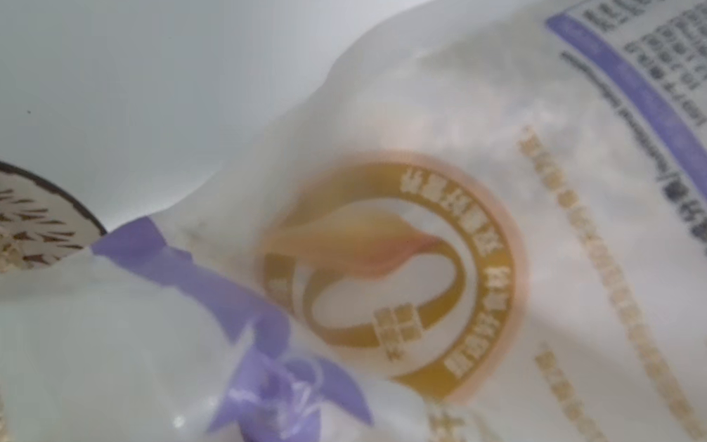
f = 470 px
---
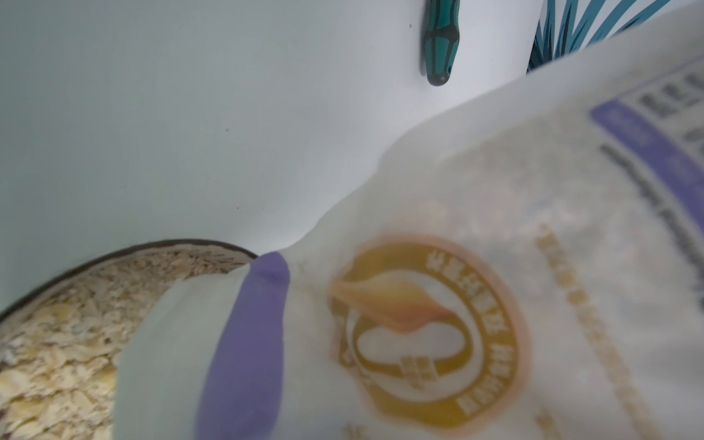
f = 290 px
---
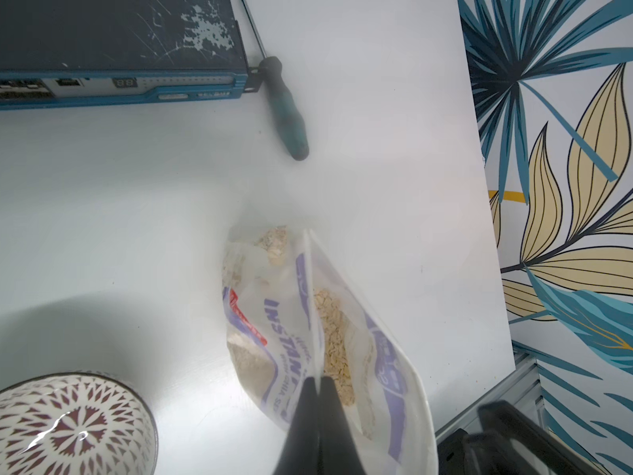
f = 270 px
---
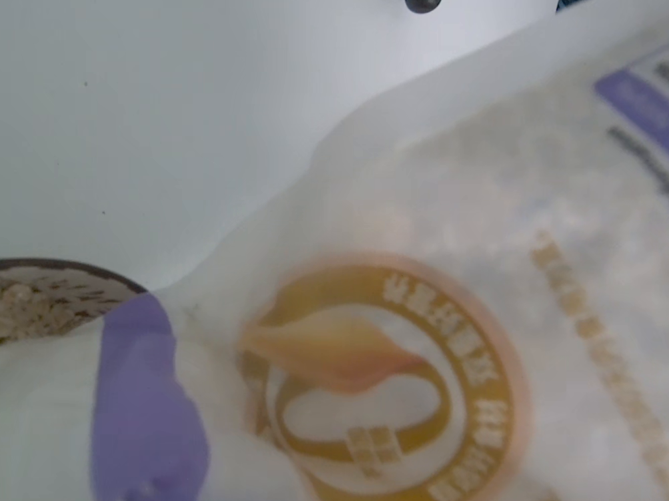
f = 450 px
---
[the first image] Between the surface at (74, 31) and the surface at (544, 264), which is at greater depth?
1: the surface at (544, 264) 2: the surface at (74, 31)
2
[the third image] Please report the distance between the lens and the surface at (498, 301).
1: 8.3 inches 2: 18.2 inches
2
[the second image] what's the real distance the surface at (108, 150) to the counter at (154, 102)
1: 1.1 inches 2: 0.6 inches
1
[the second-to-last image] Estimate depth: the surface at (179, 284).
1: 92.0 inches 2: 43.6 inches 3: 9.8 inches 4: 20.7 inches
3
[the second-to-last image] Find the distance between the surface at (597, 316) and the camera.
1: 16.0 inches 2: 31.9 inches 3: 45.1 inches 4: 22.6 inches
1
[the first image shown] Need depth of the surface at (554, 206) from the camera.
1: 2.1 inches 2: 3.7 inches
2
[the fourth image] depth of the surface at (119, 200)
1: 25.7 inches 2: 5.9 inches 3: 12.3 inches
2
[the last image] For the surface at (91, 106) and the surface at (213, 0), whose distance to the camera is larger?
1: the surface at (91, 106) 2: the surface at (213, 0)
2
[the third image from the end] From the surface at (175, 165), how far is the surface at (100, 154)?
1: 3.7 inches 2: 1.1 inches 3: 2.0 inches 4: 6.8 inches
2
